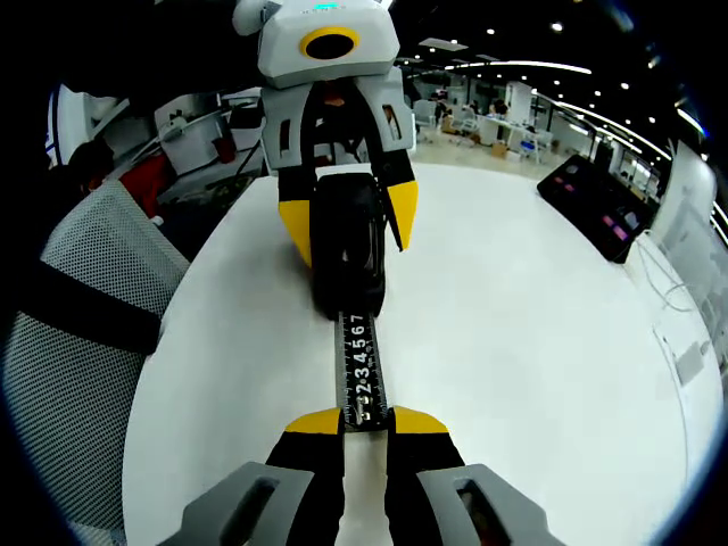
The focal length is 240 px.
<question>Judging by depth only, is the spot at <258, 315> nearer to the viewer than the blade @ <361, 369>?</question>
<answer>No</answer>
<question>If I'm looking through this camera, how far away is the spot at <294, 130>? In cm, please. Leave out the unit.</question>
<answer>12.4</answer>
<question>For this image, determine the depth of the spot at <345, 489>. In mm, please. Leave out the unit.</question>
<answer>96</answer>
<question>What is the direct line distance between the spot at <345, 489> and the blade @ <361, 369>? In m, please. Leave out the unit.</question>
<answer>0.072</answer>
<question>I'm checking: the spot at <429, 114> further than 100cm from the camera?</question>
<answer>Yes</answer>
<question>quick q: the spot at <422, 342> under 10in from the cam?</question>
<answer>Yes</answer>
